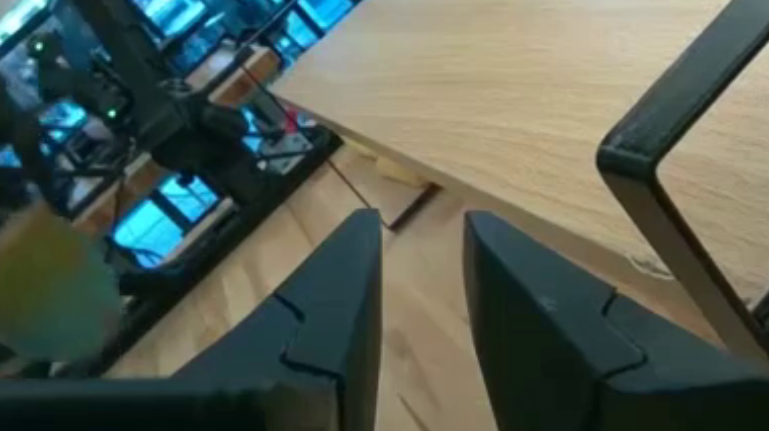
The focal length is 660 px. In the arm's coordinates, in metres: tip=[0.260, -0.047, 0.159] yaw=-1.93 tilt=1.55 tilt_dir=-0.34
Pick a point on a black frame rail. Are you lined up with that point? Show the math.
Black frame rail: pixel (767, 330)
Going straight down, the gripper lands at: (539, 351)
Offset right in the picture ~ 0.033 m
Offset up in the picture ~ -0.017 m (measured parallel to the ground, though from here the point appears above the landing spot)
Picture right, in the arm's axes = (cos(yaw), sin(yaw)) = (cos(-1.93), sin(-1.93)) = (-0.352, -0.936)
Picture up, in the arm's axes = (-sin(yaw), cos(yaw)) = (0.936, -0.352)
Move = offset right * picture right + offset up * picture up = 0.033 * (-0.352, -0.936) + (-0.017) * (0.936, -0.352) = (-0.028, -0.025) m
Goal = tip + move = (0.260, -0.047) + (-0.028, -0.025) = (0.232, -0.072) m
Length of the move = sqrt((-0.028)**2 + (-0.025)**2) = 0.038 m
Lined up (within 0.02 m)? 0.038 >= 0.02, so no
